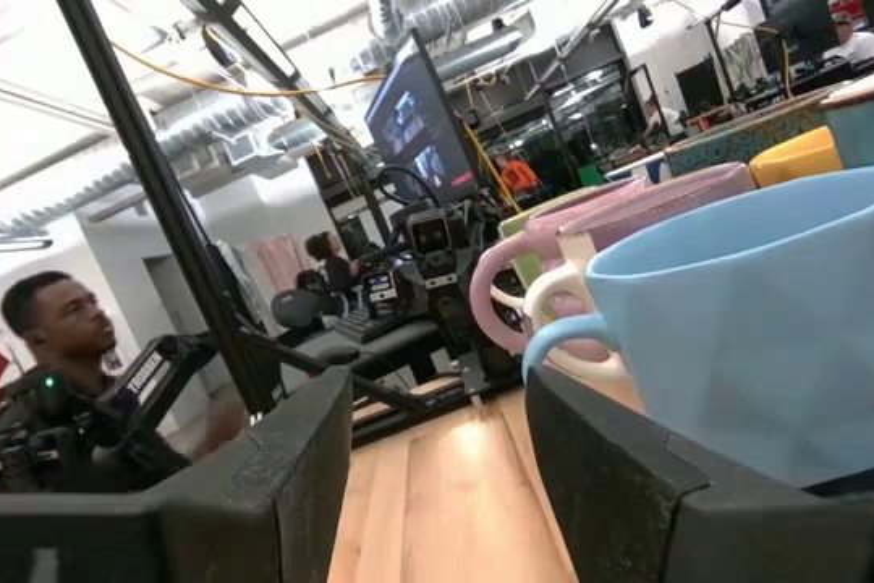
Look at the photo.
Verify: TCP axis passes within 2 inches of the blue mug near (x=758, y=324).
no
